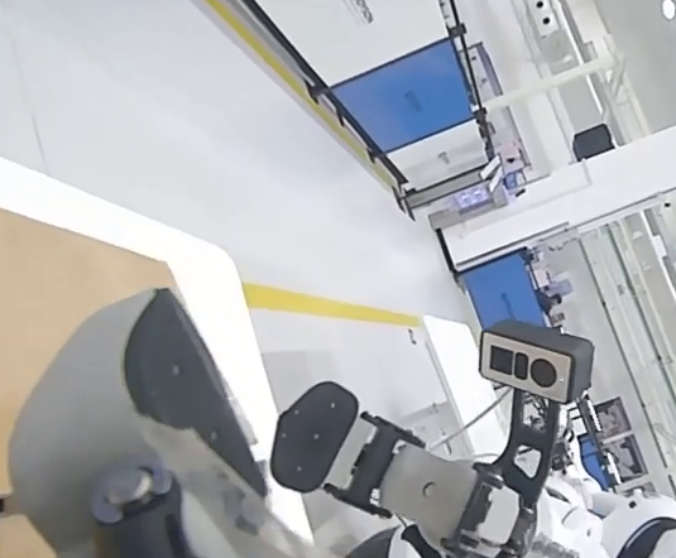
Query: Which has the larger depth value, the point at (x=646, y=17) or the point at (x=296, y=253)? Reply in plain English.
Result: Farther: the point at (x=646, y=17)
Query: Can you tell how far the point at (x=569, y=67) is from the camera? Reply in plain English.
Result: About 6.54m.
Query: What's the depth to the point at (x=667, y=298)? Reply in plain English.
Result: Approximately 6.53m.
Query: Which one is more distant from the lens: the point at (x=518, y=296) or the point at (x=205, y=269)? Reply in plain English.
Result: My answer is the point at (x=518, y=296).
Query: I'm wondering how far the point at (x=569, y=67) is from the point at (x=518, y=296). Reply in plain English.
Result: Around 2.67m, point to point.
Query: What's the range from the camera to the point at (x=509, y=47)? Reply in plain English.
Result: About 6.48m.
